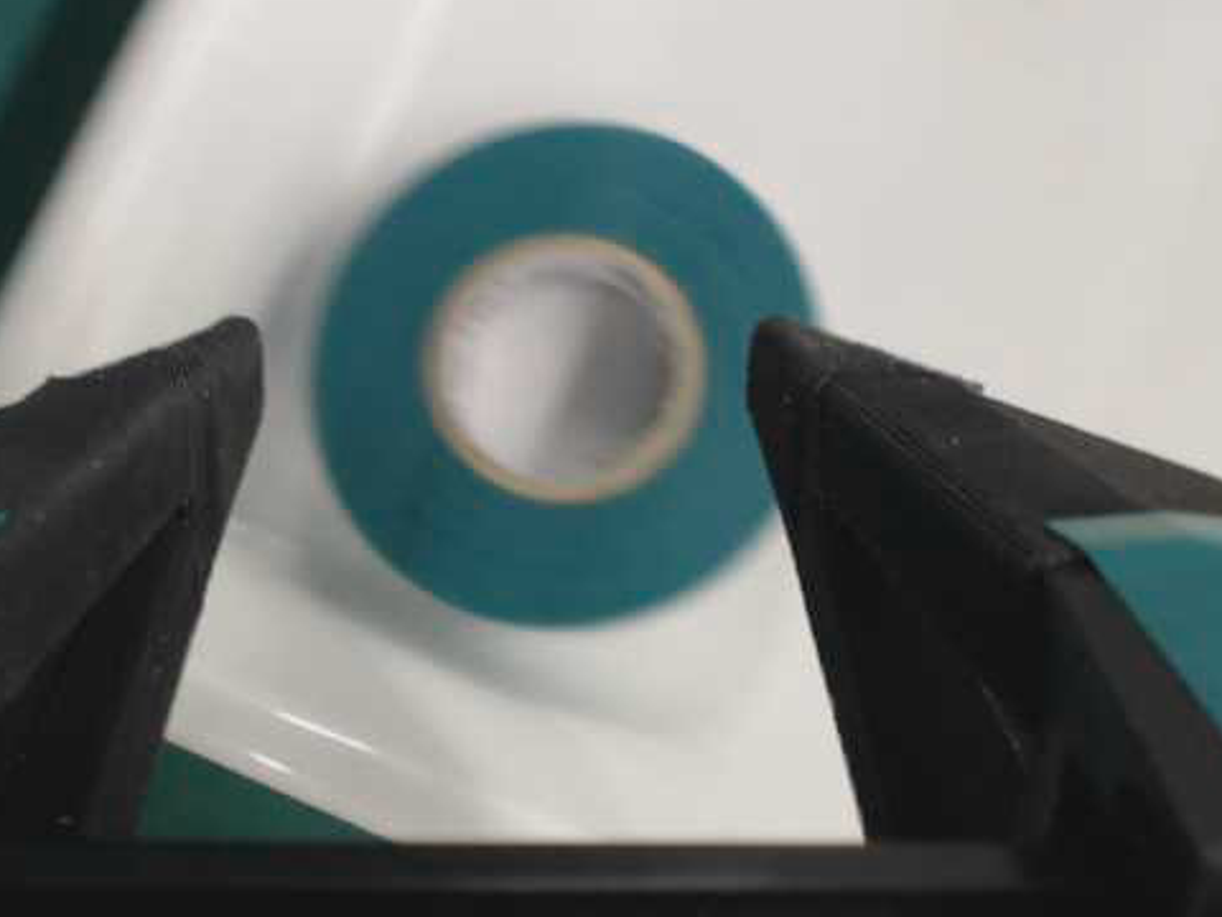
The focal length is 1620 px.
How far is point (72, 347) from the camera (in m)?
0.239
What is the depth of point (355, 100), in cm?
24.5
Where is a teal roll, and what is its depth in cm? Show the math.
Pixel: (505, 554)
Endpoints: (504, 617), (607, 126)
Span in the image = sqrt((607 - 504)^2 + (617 - 126)^2) = 502 px
True span ≈ 6.8 cm
Distance from the camera = focal length * true span / span in the image = 1620 * 6.8 / 502 = 21.9 cm
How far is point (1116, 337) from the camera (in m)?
0.225
